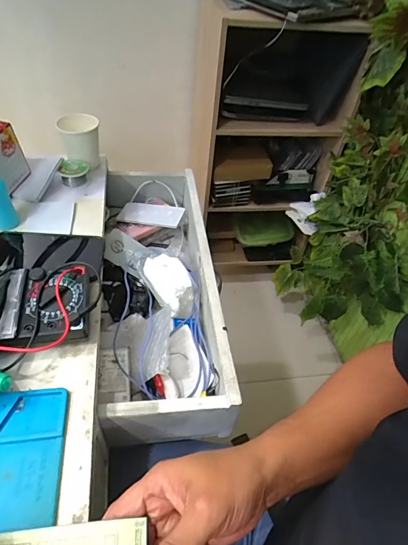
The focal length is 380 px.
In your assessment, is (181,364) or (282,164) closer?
(181,364)

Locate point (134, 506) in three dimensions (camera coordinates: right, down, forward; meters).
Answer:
(-0.056, 0.187, 0.301)

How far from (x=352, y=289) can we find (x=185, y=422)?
833 millimetres

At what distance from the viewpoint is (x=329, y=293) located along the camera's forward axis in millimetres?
1075

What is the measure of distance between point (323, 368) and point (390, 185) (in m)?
0.638

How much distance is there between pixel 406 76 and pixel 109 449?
0.917 m

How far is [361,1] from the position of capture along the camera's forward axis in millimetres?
831

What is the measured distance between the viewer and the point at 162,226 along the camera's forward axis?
68.0cm

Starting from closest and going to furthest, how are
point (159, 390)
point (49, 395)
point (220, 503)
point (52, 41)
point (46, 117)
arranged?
point (220, 503) < point (49, 395) < point (159, 390) < point (52, 41) < point (46, 117)

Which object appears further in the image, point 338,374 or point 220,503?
point 338,374

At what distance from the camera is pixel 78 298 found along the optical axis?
0.439m

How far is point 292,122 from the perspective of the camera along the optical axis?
107.7cm

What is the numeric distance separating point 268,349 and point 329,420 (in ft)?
3.076

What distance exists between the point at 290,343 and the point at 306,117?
28.69 inches

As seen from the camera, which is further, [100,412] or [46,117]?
[46,117]

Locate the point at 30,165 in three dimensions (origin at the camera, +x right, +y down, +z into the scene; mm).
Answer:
(-302, -187, 656)

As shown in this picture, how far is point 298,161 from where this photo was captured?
3.974 feet

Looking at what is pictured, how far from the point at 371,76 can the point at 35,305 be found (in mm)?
819

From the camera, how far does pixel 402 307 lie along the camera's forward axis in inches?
38.05

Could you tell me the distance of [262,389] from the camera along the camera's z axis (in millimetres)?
1204

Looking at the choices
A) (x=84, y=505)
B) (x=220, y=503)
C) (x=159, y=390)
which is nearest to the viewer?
(x=220, y=503)

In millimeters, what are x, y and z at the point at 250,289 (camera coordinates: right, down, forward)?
(185, 65, 1478)

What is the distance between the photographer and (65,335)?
15.99 inches
